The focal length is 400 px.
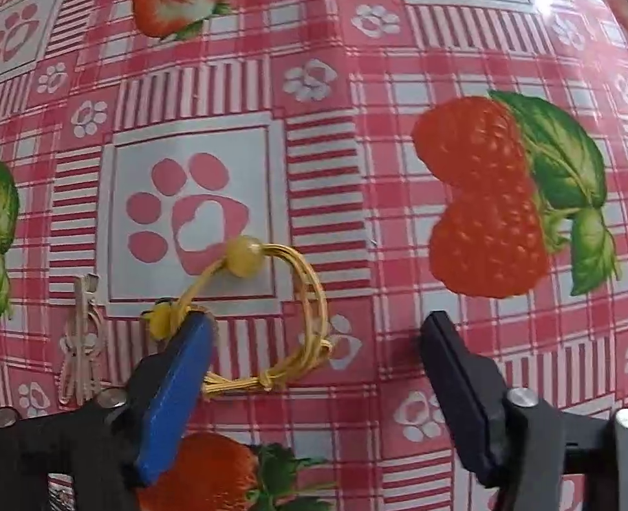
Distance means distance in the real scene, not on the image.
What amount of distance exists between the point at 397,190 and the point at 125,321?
0.11 m

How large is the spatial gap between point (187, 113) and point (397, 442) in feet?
0.47

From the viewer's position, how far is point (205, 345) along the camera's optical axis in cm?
11.2

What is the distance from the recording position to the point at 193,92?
14.4 cm

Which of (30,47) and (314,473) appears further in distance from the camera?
(30,47)

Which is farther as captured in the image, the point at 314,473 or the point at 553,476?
the point at 314,473

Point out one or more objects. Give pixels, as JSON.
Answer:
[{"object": "yellow cord bracelet", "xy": [262, 315]}]

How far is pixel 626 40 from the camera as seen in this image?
141 mm

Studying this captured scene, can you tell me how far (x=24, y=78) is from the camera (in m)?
0.15

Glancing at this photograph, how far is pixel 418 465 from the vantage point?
0.402 ft

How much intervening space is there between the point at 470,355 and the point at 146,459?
7.8 cm

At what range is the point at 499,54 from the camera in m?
0.14

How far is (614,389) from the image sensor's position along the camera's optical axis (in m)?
0.12

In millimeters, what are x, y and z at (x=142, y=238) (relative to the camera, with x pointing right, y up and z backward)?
(-63, 5, -138)

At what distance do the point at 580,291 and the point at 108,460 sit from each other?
15.6 centimetres

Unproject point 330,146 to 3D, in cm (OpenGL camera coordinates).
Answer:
(0.6, 3.9, -13.8)

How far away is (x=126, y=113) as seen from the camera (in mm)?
146

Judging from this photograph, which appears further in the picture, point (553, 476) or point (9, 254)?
point (9, 254)
